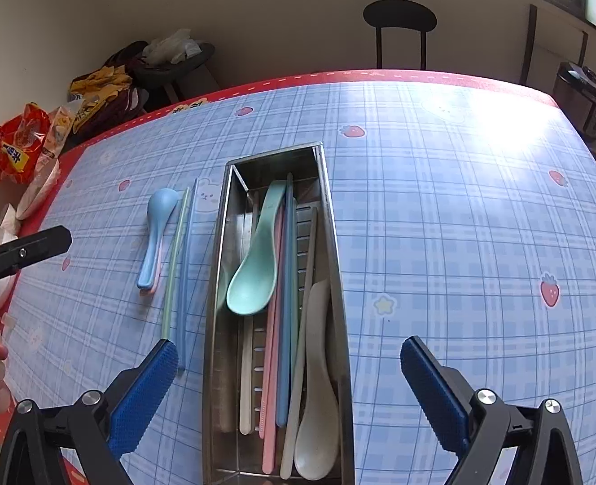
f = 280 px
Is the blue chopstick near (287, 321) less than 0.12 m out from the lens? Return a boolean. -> False
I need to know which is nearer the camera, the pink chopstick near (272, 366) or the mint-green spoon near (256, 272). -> The pink chopstick
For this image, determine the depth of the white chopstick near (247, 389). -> 0.185 m
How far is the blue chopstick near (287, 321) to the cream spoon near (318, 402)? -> 0.066 m
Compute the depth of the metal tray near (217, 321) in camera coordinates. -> 0.185 m
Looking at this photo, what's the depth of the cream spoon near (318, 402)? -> 0.166 m
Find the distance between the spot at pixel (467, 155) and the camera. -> 0.258 m
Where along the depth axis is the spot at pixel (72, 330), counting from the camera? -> 0.257 m
